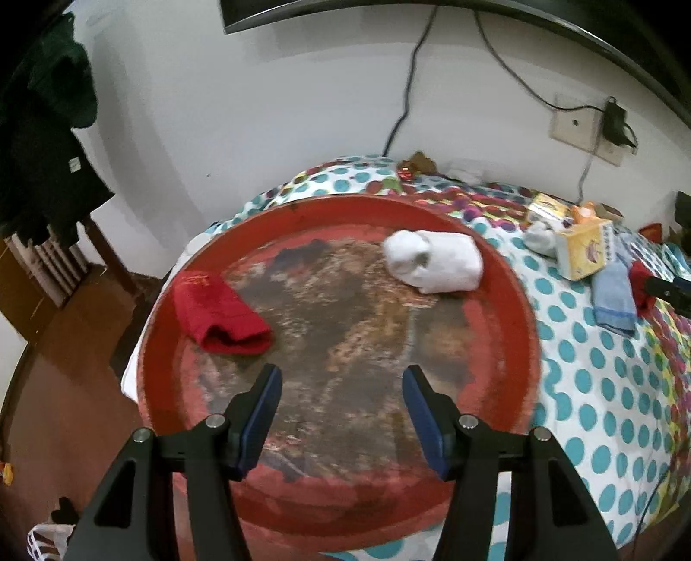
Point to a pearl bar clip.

The camera can't see the pearl bar clip from here.

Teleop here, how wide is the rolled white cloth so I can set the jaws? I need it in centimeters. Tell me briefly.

5.5 centimetres or so.

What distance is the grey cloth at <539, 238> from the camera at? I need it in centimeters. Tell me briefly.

24.8 centimetres, roughly.

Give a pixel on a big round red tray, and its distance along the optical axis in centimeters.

<529, 310>, 16.8 centimetres

